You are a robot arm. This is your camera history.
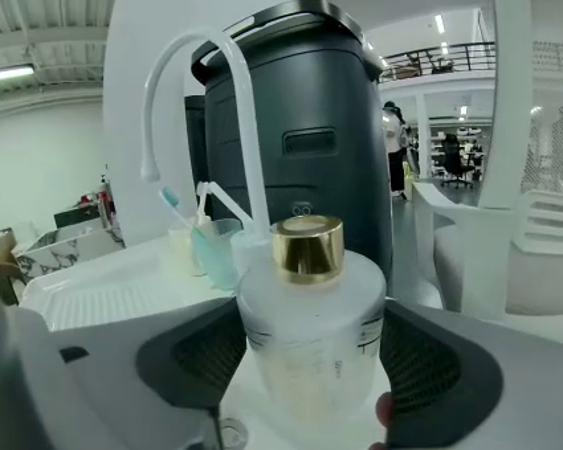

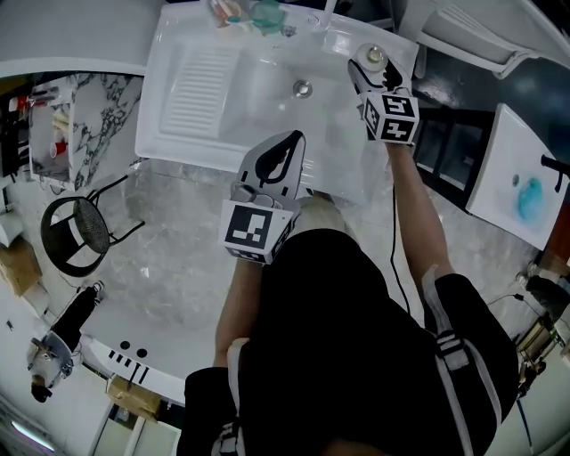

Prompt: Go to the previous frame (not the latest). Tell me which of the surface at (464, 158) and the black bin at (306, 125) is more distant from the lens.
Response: the surface at (464, 158)

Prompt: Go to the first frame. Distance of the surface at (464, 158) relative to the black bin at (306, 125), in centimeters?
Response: around 502.4 cm

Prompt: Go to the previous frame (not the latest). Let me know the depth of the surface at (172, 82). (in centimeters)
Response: around 49.6 cm

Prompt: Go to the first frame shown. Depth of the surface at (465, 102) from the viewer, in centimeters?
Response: around 286.2 cm

